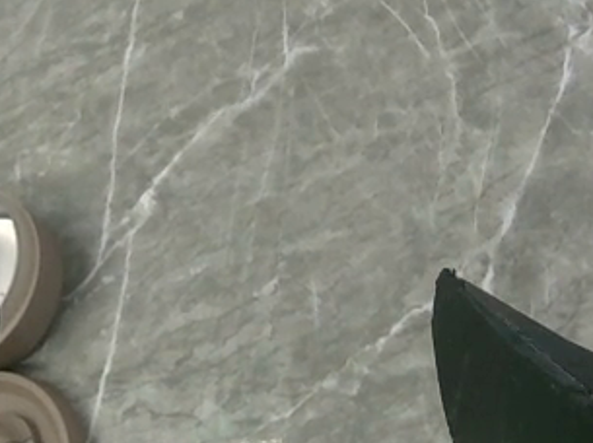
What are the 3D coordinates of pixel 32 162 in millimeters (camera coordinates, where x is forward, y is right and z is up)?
(525, -186, 42)

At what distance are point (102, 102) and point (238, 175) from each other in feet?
0.404

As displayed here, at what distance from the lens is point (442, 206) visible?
44.4 cm

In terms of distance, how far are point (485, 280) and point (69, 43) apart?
1.127ft

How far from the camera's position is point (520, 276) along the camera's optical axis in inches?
16.56

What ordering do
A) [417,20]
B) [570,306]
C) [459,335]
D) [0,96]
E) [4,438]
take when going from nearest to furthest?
[459,335], [570,306], [4,438], [417,20], [0,96]

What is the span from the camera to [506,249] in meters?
0.427

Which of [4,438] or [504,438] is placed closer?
[504,438]

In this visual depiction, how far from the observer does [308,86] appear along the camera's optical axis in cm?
49.4

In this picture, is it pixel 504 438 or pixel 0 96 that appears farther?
pixel 0 96

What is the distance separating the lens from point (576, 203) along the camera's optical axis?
42.7 centimetres

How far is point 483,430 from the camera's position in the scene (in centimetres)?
12.1

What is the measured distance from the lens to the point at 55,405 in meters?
0.436

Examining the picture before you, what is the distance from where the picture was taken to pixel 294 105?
49.1 centimetres

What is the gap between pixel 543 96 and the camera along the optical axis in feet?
1.490

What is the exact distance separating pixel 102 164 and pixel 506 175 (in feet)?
0.852

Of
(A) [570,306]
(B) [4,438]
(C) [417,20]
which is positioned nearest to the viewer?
(A) [570,306]

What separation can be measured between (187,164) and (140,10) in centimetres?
13.7

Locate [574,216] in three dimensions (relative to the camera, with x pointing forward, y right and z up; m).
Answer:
(0.425, 0.150, 0.003)

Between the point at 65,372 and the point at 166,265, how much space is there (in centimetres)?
9.0

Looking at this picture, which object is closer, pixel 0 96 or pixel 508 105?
pixel 508 105

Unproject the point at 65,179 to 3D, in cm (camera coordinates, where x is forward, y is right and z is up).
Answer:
(51.2, -15.8, 2.9)

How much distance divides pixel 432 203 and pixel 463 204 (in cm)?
1.7
